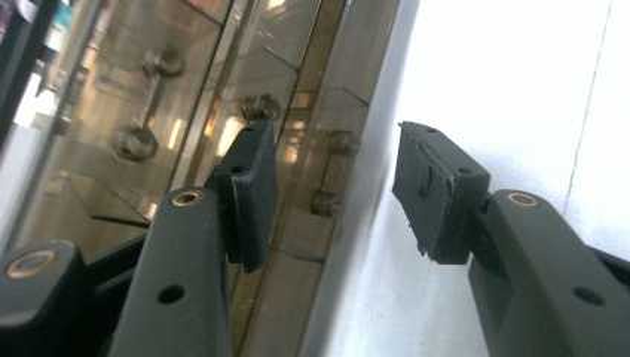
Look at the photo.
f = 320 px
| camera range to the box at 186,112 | 10.3 centimetres |
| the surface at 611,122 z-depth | 8.8 centimetres |
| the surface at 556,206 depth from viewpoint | 9.1 centimetres |
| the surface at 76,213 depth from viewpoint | 8.8 centimetres |
